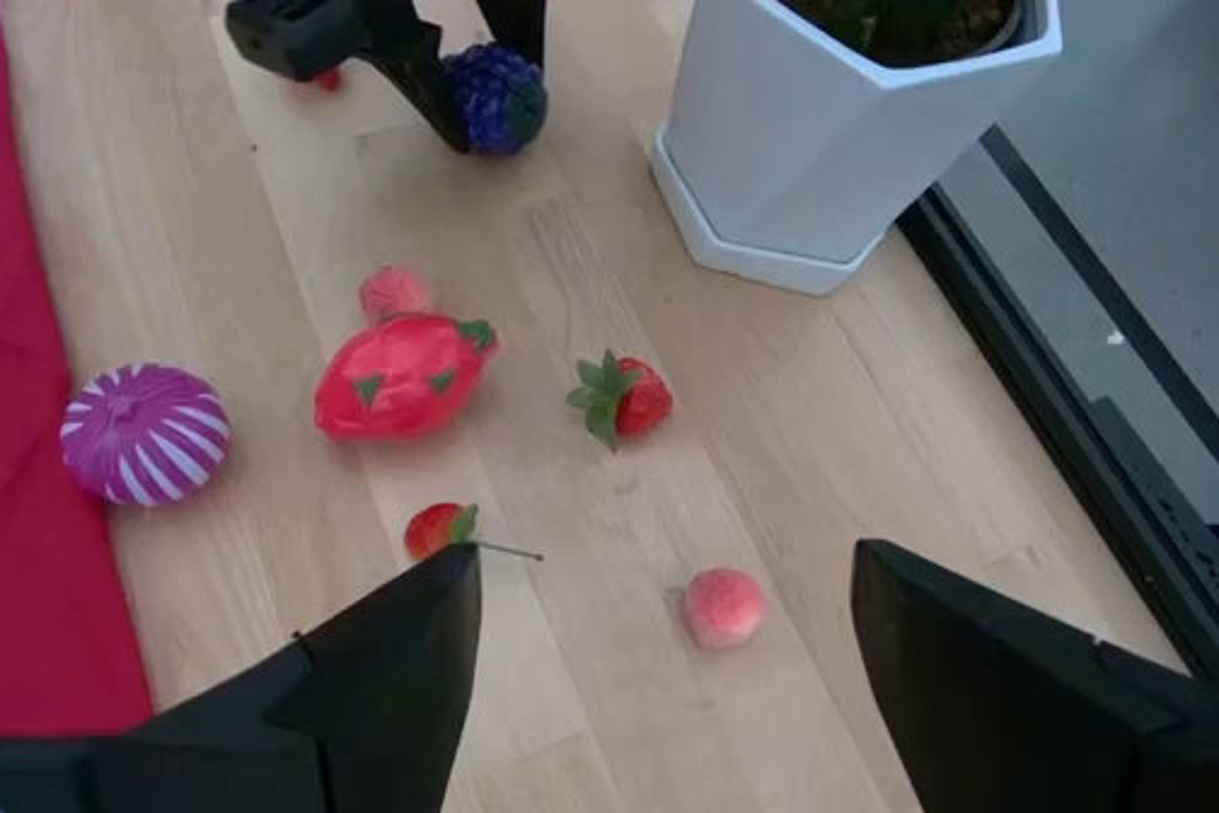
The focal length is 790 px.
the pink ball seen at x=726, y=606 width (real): 0.03 m.
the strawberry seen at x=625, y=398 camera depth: 0.32 m.
